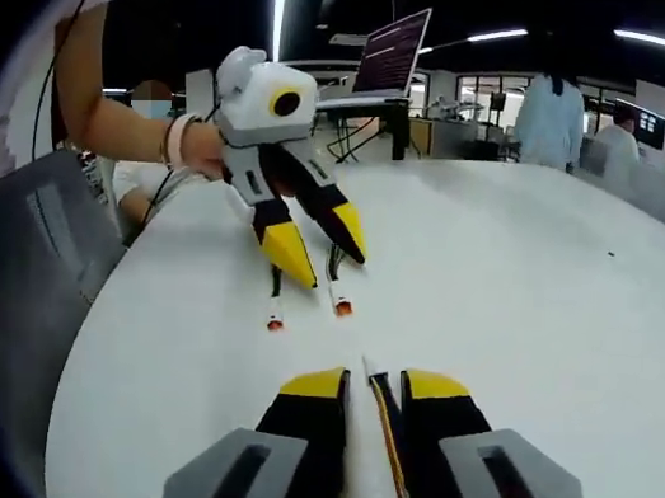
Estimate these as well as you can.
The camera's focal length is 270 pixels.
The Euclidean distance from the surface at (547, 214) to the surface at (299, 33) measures 5.360 m.
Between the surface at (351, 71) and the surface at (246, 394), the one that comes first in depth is the surface at (246, 394).
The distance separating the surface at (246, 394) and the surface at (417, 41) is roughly 0.649 m.
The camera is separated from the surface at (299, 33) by 3.793 m.
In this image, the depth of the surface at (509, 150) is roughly 4.083 m.
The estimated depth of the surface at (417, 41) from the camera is 0.431 m.
